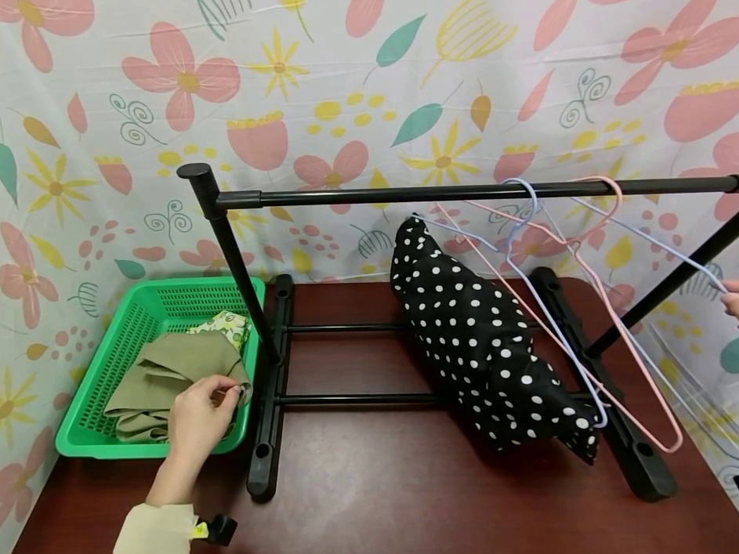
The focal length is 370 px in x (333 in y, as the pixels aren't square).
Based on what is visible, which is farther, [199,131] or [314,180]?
[314,180]

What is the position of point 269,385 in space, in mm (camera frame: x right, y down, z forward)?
(-171, 205, 618)

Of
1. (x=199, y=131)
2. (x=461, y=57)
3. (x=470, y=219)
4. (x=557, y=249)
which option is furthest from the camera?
(x=557, y=249)

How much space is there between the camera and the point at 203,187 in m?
0.340

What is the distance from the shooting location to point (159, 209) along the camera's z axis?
2.122 feet

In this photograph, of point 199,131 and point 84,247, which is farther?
point 84,247

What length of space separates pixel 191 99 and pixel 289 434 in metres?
0.583

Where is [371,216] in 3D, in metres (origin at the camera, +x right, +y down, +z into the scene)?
(0.002, -0.123, 0.686)

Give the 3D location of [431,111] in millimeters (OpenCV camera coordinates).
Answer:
(84, -254, 526)

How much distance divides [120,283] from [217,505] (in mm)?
528

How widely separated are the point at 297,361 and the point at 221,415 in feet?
0.878

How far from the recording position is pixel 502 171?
60.5 cm

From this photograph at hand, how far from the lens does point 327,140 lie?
1.791 feet

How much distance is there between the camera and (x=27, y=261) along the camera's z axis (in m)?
0.470

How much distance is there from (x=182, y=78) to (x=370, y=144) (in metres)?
0.275

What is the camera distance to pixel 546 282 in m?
0.802

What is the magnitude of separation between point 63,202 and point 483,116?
2.201 feet

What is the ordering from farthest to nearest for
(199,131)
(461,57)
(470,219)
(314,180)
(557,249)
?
(557,249) > (470,219) > (314,180) > (199,131) > (461,57)

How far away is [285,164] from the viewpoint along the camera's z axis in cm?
56.7

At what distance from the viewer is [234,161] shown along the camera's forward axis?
0.557m

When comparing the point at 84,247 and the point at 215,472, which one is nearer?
the point at 215,472

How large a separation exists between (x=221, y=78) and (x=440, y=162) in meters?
0.339

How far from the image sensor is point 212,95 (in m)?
0.482
